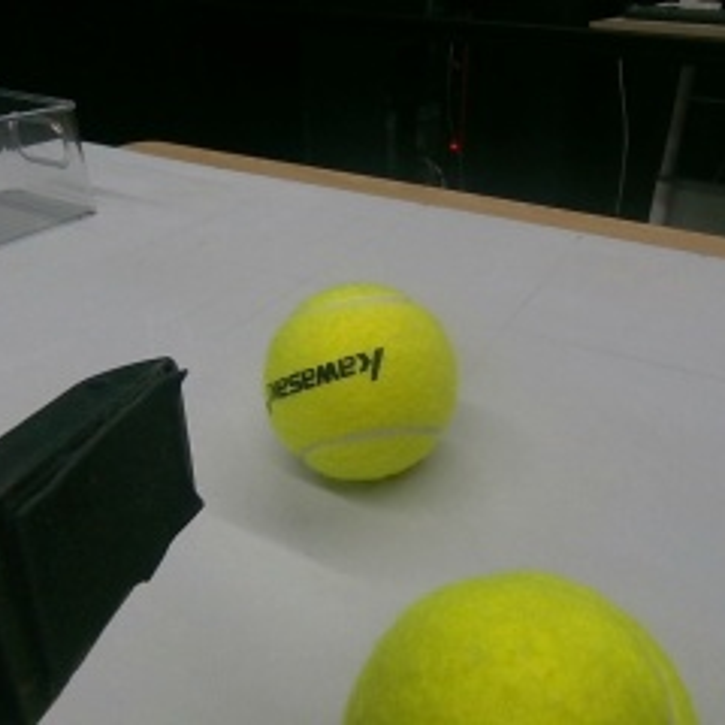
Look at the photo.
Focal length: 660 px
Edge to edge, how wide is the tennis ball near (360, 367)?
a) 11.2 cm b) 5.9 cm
b
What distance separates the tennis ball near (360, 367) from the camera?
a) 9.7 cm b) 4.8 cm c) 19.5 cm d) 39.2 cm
c
